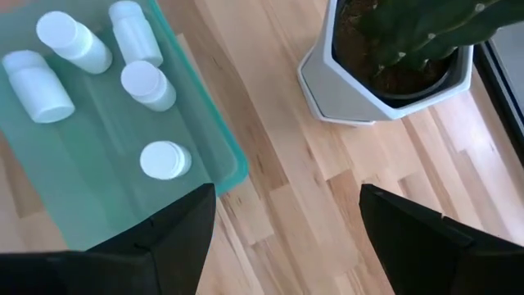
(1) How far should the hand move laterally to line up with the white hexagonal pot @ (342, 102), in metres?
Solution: 0.061m right
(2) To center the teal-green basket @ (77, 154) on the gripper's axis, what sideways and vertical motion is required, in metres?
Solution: 0.237m left; 0.062m down
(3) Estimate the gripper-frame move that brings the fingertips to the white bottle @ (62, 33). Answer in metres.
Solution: 0.207m left; 0.070m up; 0.178m forward
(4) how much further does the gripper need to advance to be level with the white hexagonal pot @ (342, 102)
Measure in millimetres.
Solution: 159mm
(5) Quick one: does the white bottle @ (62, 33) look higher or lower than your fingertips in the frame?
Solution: higher
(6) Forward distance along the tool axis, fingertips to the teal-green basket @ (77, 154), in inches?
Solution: 7.6in
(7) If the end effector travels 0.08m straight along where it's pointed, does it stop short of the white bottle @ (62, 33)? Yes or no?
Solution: yes
